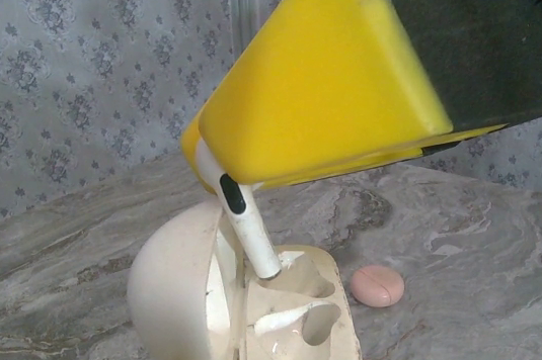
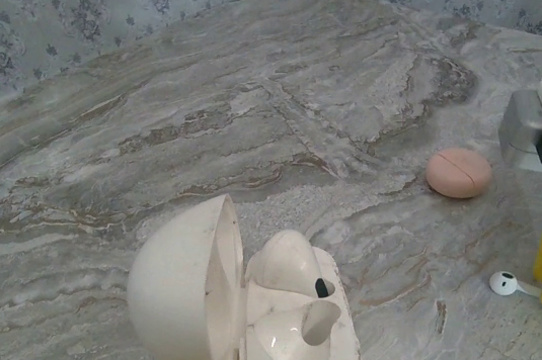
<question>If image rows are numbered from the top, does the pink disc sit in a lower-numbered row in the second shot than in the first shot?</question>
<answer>yes</answer>
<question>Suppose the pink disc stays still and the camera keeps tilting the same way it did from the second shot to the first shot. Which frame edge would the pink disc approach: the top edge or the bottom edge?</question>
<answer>the bottom edge</answer>
